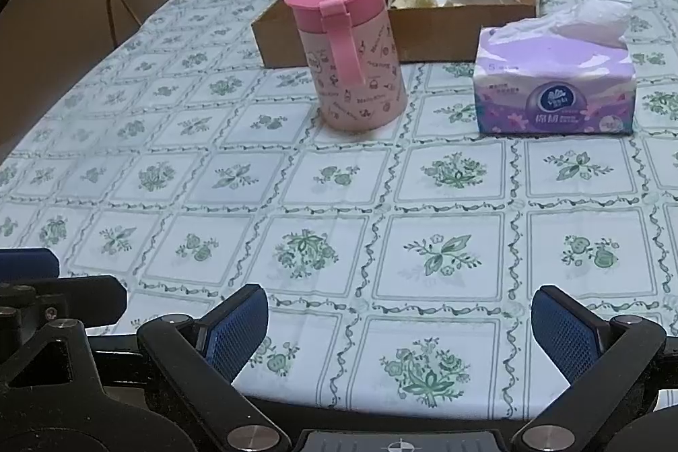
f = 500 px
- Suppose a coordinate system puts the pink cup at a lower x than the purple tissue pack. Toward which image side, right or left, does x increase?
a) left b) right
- b
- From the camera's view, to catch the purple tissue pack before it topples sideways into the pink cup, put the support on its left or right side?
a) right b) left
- b
